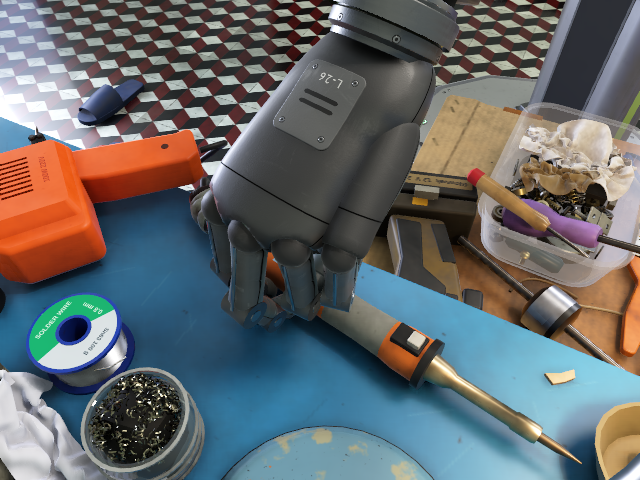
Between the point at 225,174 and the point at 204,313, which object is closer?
the point at 225,174

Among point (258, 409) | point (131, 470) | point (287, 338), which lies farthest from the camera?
point (287, 338)

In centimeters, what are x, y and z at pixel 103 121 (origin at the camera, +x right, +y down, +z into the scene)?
(-69.9, -38.3, 168.3)

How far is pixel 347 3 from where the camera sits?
238 mm

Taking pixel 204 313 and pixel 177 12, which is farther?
pixel 177 12

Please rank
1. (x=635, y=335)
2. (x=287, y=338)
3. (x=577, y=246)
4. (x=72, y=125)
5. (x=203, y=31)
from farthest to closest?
(x=203, y=31) → (x=72, y=125) → (x=577, y=246) → (x=635, y=335) → (x=287, y=338)

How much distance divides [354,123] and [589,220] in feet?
1.145

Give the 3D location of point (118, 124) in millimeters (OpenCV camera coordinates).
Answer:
(-647, -371, 1673)

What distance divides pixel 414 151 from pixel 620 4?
0.920 meters

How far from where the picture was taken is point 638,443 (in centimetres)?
29.9

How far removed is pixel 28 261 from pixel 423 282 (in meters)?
0.296

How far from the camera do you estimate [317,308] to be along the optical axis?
29.9 cm

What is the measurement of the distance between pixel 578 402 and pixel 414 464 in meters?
0.114

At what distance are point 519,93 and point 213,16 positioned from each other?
4.367 ft

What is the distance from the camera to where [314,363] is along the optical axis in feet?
1.100

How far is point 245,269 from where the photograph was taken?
26.9 cm

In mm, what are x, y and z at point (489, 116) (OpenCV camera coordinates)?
(211, -153, 647)

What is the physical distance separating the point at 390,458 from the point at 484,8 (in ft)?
7.324

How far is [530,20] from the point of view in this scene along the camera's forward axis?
207.3 cm

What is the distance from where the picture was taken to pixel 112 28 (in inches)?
80.83

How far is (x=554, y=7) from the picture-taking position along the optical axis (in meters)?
2.138

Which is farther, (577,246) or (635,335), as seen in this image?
(577,246)

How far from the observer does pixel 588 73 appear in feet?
3.428
